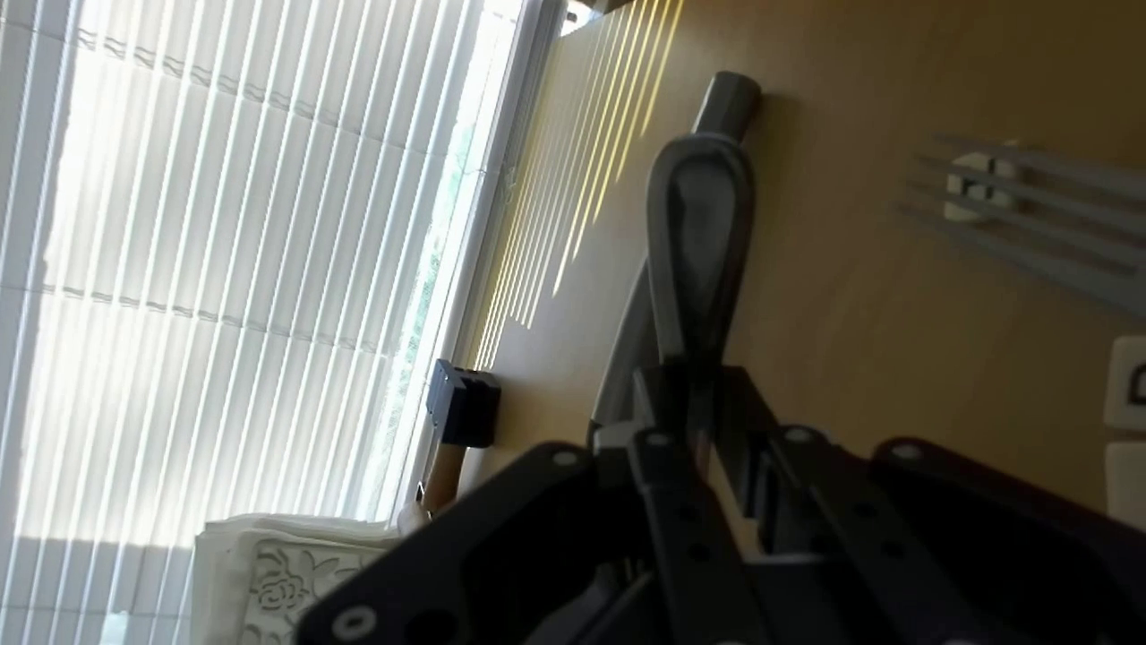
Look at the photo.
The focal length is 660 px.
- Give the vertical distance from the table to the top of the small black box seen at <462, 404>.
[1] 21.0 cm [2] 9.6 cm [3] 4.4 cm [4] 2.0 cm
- 3
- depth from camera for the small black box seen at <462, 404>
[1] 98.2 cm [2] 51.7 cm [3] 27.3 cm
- 2
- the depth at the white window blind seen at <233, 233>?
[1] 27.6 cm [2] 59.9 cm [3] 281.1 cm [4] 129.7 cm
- 2
